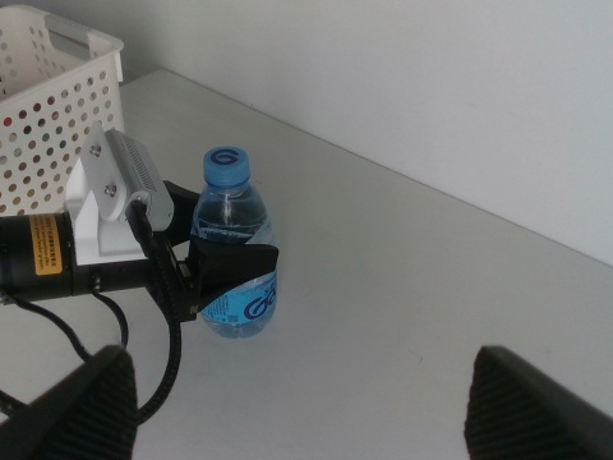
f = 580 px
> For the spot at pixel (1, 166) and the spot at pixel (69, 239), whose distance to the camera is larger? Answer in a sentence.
I think the spot at pixel (1, 166).
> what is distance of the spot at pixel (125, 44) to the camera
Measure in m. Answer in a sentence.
I'd say 0.891 metres.
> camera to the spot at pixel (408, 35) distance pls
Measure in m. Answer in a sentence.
I'd say 0.579 metres.
